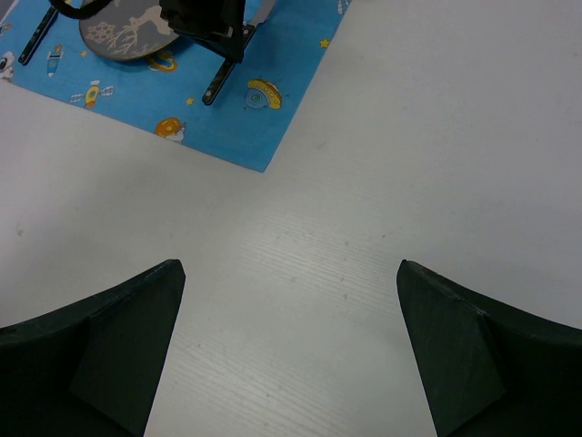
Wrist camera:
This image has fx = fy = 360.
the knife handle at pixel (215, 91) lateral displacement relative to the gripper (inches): 3.5 to the left
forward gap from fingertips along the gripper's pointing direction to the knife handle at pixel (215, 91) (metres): 0.310
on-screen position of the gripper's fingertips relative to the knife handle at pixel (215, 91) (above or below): below
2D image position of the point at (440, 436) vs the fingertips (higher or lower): lower
